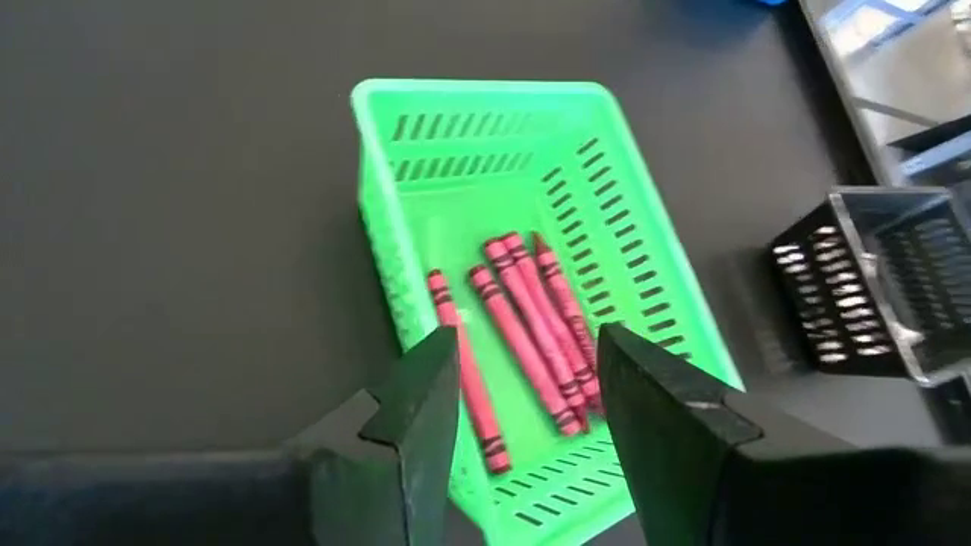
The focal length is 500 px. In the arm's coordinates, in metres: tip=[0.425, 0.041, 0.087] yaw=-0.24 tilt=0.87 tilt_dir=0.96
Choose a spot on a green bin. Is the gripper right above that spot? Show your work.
Green bin: pixel (496, 158)
Where the gripper would land: (417, 416)
Error right in the image ~ 0.022 m
Error up in the image ~ 0.107 m
Image right, in the arm's axes = (cos(yaw), sin(yaw)) = (cos(-0.24), sin(-0.24)) = (0.971, -0.238)
Image up, in the arm's axes = (-sin(yaw), cos(yaw)) = (0.238, 0.971)
Move = error right * image right + error up * image up = 0.022 * (0.971, -0.238) + 0.107 * (0.238, 0.971) = (0.047, 0.099) m
New position = tip + move = (0.425, 0.041) + (0.047, 0.099) = (0.472, 0.140) m
Distance to move = sqrt(0.047**2 + 0.099**2) = 0.110 m
Lined up (within 0.02 m)? 0.110 >= 0.02, so no
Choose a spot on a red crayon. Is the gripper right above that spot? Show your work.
Red crayon: pixel (551, 270)
Where the gripper would land: (417, 416)
Error right in the image ~ 0.056 m
Error up in the image ~ 0.066 m
Image right, in the arm's axes = (cos(yaw), sin(yaw)) = (cos(-0.24), sin(-0.24)) = (0.971, -0.238)
Image up, in the arm's axes = (-sin(yaw), cos(yaw)) = (0.238, 0.971)
Move = error right * image right + error up * image up = 0.056 * (0.971, -0.238) + 0.066 * (0.238, 0.971) = (0.070, 0.051) m
New position = tip + move = (0.425, 0.041) + (0.070, 0.051) = (0.495, 0.092) m
Distance to move = sqrt(0.070**2 + 0.051**2) = 0.087 m
Lined up (within 0.02 m)? 0.087 >= 0.02, so no
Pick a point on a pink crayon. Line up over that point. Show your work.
Pink crayon: pixel (581, 369)
Where the gripper would land: (417, 416)
Error right in the image ~ 0.069 m
Error up in the image ~ 0.023 m
Image right, in the arm's axes = (cos(yaw), sin(yaw)) = (cos(-0.24), sin(-0.24)) = (0.971, -0.238)
Image up, in the arm's axes = (-sin(yaw), cos(yaw)) = (0.238, 0.971)
Move = error right * image right + error up * image up = 0.069 * (0.971, -0.238) + 0.023 * (0.238, 0.971) = (0.072, 0.006) m
New position = tip + move = (0.425, 0.041) + (0.072, 0.006) = (0.497, 0.047) m
Distance to move = sqrt(0.072**2 + 0.006**2) = 0.072 m
Already lined up (within 0.02 m)? 0.072 >= 0.02, so no
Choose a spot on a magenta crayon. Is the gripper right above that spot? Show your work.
Magenta crayon: pixel (496, 252)
Where the gripper would land: (417, 416)
Error right in the image ~ 0.028 m
Error up in the image ~ 0.070 m
Image right, in the arm's axes = (cos(yaw), sin(yaw)) = (cos(-0.24), sin(-0.24)) = (0.971, -0.238)
Image up, in the arm's axes = (-sin(yaw), cos(yaw)) = (0.238, 0.971)
Move = error right * image right + error up * image up = 0.028 * (0.971, -0.238) + 0.070 * (0.238, 0.971) = (0.044, 0.061) m
New position = tip + move = (0.425, 0.041) + (0.044, 0.061) = (0.469, 0.102) m
Distance to move = sqrt(0.044**2 + 0.061**2) = 0.075 m
Lined up (within 0.02 m)? 0.075 >= 0.02, so no
